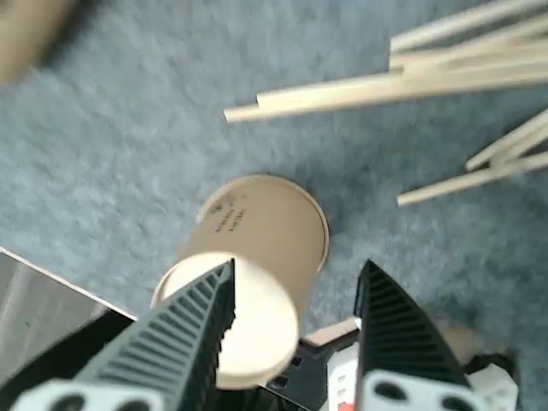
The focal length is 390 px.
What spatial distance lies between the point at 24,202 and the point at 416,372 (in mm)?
269

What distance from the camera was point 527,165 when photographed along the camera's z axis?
0.644 feet

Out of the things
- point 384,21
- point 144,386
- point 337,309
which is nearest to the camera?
point 144,386

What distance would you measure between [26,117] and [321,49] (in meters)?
0.175

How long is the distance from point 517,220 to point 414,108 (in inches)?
3.34

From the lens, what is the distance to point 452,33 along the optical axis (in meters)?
0.175

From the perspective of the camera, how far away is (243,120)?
0.662ft

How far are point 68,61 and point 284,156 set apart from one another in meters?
0.126

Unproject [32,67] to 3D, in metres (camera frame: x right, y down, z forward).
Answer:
(-0.127, -0.073, 0.211)

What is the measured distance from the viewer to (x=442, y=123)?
19.2 centimetres

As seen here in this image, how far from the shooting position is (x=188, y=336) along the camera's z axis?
0.090 m

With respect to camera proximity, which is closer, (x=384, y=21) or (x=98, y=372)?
(x=98, y=372)

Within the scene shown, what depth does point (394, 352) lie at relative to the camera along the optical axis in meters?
0.085

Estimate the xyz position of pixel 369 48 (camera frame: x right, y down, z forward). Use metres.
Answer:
(0.048, -0.071, 0.182)

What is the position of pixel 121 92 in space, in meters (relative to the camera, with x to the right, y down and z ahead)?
(-0.079, -0.059, 0.213)

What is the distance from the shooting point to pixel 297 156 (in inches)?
8.12

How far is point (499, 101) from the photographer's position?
18.8cm

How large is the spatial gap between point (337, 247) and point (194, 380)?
15.9cm

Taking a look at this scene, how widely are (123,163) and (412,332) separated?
19.5 cm

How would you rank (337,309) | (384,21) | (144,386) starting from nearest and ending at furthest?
(144,386) → (384,21) → (337,309)

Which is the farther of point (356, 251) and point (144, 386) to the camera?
point (356, 251)

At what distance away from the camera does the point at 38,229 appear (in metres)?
0.272

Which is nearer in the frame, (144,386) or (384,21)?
(144,386)
